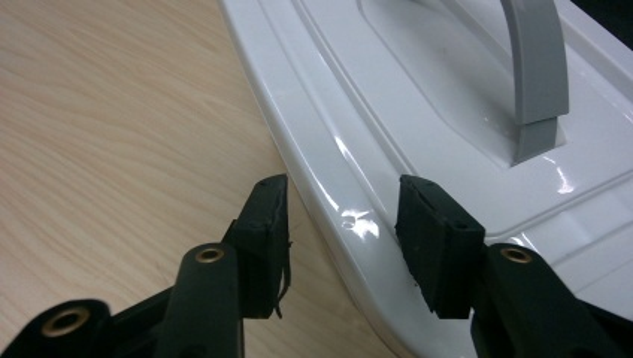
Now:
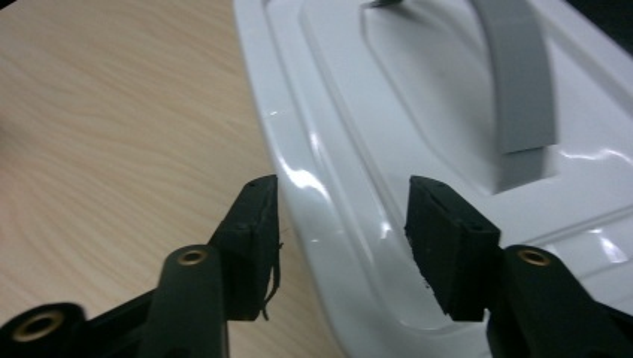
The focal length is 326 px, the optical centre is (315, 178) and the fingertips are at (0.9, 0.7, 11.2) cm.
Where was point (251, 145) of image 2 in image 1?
[230, 127]
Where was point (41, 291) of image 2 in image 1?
out of view
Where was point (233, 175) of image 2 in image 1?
[210, 157]
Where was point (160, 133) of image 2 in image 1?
[131, 108]
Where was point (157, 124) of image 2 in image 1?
[128, 99]
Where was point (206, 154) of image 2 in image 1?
[182, 133]
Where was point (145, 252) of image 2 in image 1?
[111, 235]
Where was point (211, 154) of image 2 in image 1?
[187, 134]
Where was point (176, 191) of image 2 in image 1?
[148, 171]
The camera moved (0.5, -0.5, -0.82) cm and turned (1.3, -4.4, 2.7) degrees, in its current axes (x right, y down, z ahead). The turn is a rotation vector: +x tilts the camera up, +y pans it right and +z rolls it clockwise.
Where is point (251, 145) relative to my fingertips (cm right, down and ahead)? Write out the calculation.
Match in image 1: (230, 127)
Lens distortion: small
With the camera's turn undone = (230, 127) rotated by (-1.3, 4.4, -2.7) degrees = (254, 139)
Parallax in y = 139 - 145 = -6 px, too small to triangulate
Depth: about 29.7 cm
Right of the camera = (x - centre x) * depth / focal length = (251 - 315) * 29.7 / 326 = -5.8 cm
Down from the camera = (y - centre y) * depth / focal length = (145 - 178) * 29.7 / 326 = -3.0 cm
From the fingertips = (right, down, depth) - fingertips = (-5.8, -3.0, 29.7) - (0.9, 0.7, 11.2) = (-6.7, -3.7, 18.5) cm
If I closed now, would that point be between the fingertips? no
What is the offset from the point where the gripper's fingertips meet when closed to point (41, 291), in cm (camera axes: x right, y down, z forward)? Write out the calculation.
Match in image 1: out of view, so can't triangulate
Depth: about 24.2 cm
Right of the camera: about -20.6 cm
Down from the camera: about 8.5 cm
From the fingertips = (right, down, depth) - fingertips = (-20.6, 8.5, 24.2) - (0.9, 0.7, 11.2) = (-21.5, 7.8, 13.0) cm
If I closed now, would that point be between the fingertips? no
